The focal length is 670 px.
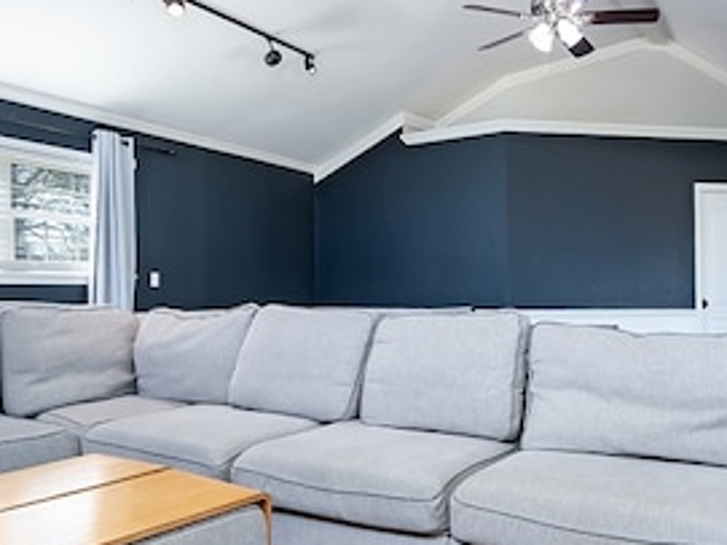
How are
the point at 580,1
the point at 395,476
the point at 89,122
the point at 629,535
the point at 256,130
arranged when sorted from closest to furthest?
the point at 629,535 → the point at 395,476 → the point at 580,1 → the point at 89,122 → the point at 256,130

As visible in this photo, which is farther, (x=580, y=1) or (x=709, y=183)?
(x=709, y=183)

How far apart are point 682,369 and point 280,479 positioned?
1.46m

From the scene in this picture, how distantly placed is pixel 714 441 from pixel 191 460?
190 cm

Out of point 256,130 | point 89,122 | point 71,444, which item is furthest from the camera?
point 256,130

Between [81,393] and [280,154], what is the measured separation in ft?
14.2

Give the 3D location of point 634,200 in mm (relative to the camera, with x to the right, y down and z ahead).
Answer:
(2839, -746, 6679)

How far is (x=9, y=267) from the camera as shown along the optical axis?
523cm

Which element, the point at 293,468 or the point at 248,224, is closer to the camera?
the point at 293,468

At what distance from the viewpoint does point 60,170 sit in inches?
220

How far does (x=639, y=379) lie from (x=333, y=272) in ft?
19.2

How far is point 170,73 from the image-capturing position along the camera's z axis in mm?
5553

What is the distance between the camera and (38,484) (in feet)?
7.19

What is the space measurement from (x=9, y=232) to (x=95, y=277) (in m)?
0.69

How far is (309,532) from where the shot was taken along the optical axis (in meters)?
2.43

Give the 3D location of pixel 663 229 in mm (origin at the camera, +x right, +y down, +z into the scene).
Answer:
(3139, -441, 6635)

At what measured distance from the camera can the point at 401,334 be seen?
9.51ft

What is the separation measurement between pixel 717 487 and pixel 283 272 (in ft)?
20.1

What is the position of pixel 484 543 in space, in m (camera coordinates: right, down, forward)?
(0.38, 0.83, 2.00)

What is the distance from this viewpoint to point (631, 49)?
6763 mm

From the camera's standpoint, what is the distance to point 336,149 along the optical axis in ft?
25.4

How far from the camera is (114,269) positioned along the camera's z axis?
5727 millimetres

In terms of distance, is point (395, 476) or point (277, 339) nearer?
point (395, 476)
